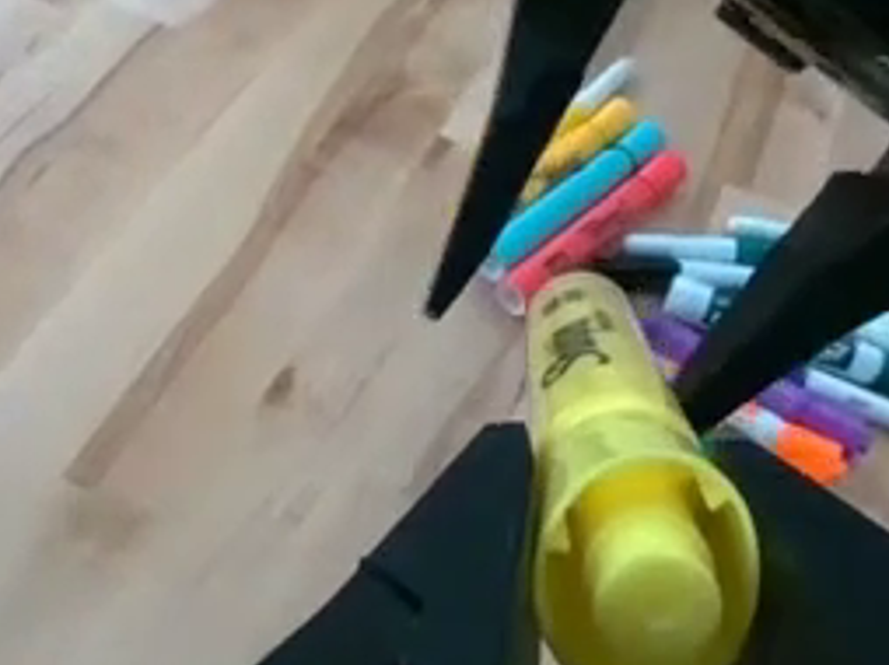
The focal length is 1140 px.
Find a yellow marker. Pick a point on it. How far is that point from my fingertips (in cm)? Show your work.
Where the fingertips would meet: pixel (640, 485), depth ≈ 11.0 cm
Yellow marker: pixel (645, 554), depth ≈ 8.3 cm
Ahead = object depth - fingertip depth = 8.3 - 11.0 = -2.7 cm
Right of the fingertips ≈ -0.2 cm
Down from the fingertips ≈ 0.0 cm
Straight-line distance = √(ahead² + right² + down²) = √((-2.7)² + (-0.2)² + 0.0²) = 2.7 cm
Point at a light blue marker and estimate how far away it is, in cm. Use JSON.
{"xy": [600, 176], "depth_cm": 50.4}
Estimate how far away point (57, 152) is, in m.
0.476
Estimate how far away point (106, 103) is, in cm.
49.8
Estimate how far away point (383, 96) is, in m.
0.532
